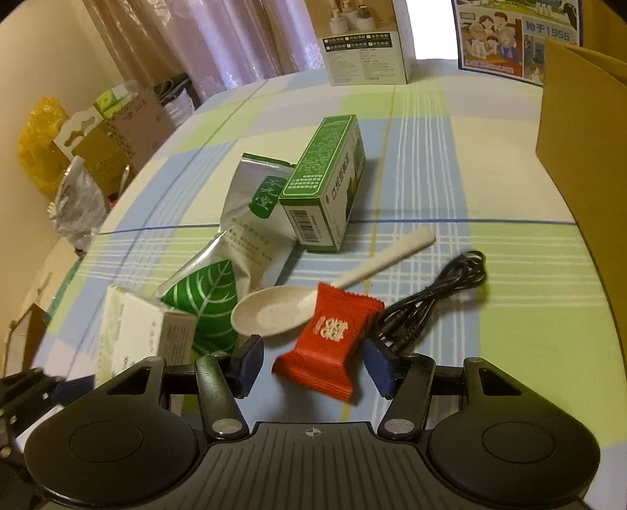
### Find the distance between pixel [465, 284] and the camera. Give it in cm. A rough figure will do. Number only.
16

### For this image, determine the depth of pixel [133, 288]. Give it in cm. A rough figure will do. Number only.
27

### Point to a red snack packet, then give the depth in cm. Answer absent if you can't see it.
[331, 345], 16 centimetres

